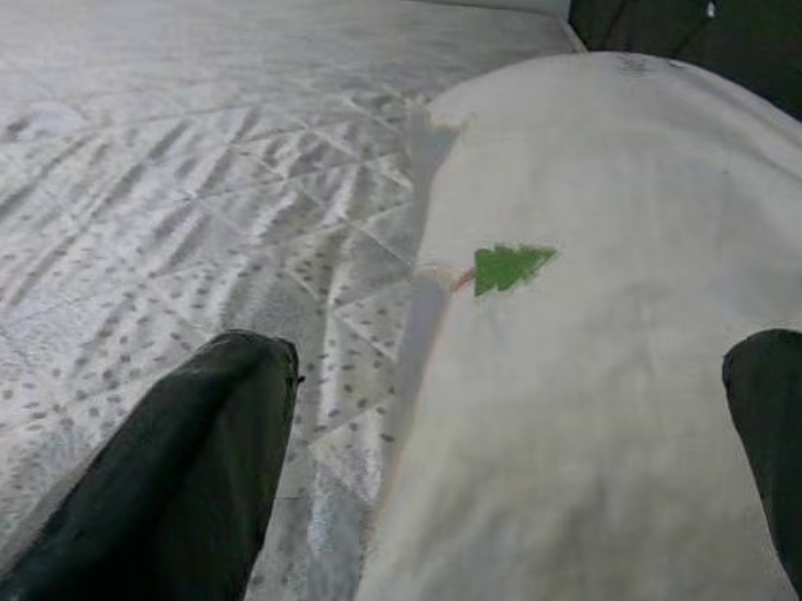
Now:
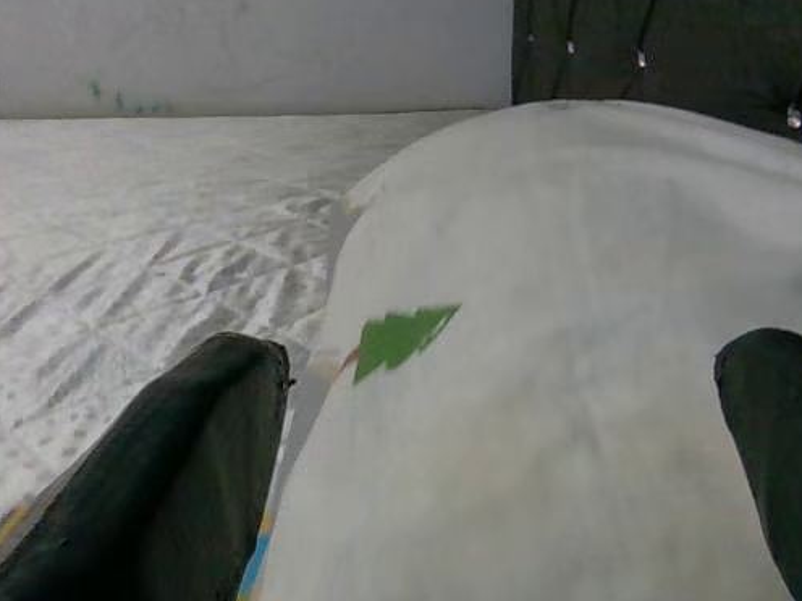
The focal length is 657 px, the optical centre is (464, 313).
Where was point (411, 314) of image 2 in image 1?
[516, 248]
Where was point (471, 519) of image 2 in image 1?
[565, 404]
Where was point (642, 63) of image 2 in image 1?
[711, 13]
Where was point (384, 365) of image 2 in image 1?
[495, 288]
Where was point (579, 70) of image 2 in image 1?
[647, 1]
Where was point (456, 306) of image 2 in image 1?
[555, 248]
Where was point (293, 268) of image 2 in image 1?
[363, 165]
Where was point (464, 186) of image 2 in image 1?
[556, 142]
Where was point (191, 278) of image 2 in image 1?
[273, 161]
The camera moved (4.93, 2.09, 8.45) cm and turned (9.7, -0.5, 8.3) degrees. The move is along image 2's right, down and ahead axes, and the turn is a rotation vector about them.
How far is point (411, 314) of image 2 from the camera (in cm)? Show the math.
Match in image 1: (516, 248)
Lens distortion: small
Corrected for the turn = (516, 248) rotated by (-9.7, 0.5, -8.3) degrees = (520, 352)
Parallax in x = 520 - 411 = 109 px
Pixels from centre = 520 - 464 = 56 px
Depth = (focal length * move right - pixels from centre * move ahead) / parallax = (657 * 4.93 - 56 * 8.45) / 109 = (3239.01 - 473.2) / 109 = 2765.81 / 109 = 25.4 cm
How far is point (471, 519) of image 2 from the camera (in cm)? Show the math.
Match in image 1: (565, 404)
Lens distortion: small
Corrected for the turn = (565, 404) rotated by (-9.7, 0.5, -8.3) degrees = (596, 504)
Parallax in x = 596 - 471 = 125 px
Pixels from centre = 596 - 464 = 132 px
Depth = (focal length * move right - pixels from centre * move ahead) / parallax = (657 * 4.93 - 132 * 8.45) / 125 = (3239.01 - 1115.4) / 125 = 2123.61 / 125 = 17.0 cm
